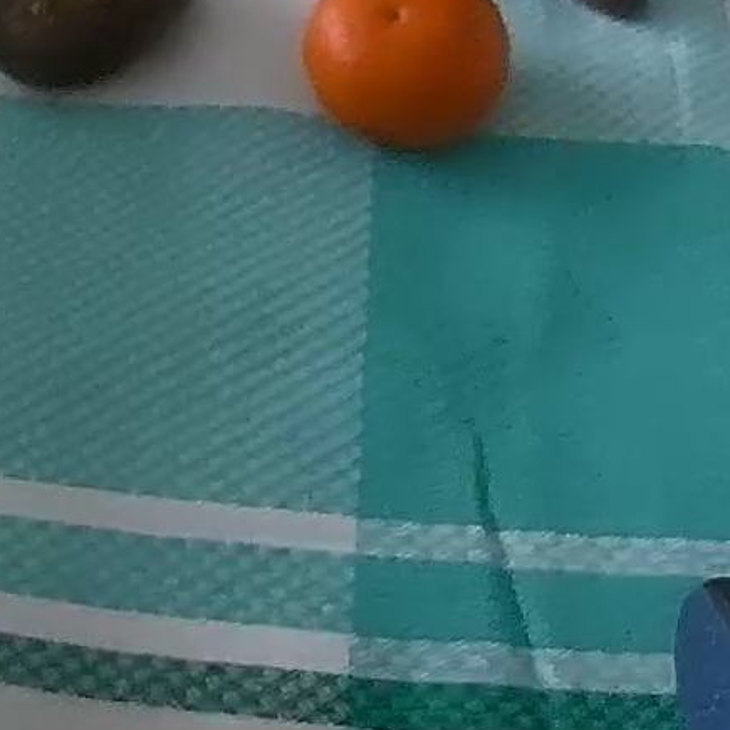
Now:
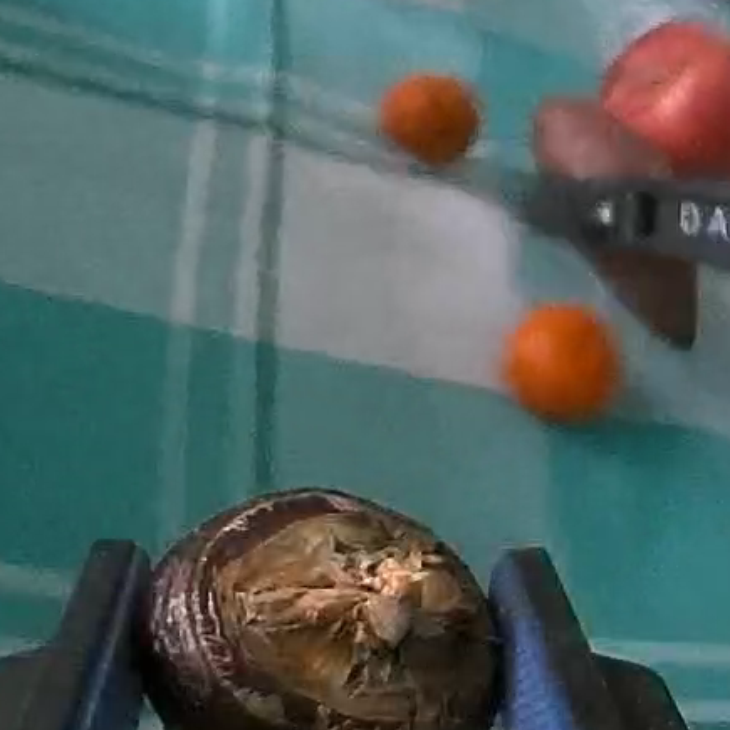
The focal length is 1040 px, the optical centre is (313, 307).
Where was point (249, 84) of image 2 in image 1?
out of view
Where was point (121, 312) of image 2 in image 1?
out of view
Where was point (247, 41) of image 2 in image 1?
out of view
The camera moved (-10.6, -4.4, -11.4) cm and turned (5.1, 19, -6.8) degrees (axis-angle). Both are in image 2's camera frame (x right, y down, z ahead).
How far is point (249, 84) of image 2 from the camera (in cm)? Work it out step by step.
Match in image 1: out of view, so can't triangulate
Depth by eye ≈ 32.1 cm
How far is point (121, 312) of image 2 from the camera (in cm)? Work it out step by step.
Match in image 1: out of view, so can't triangulate
Depth by eye ≈ 25.2 cm
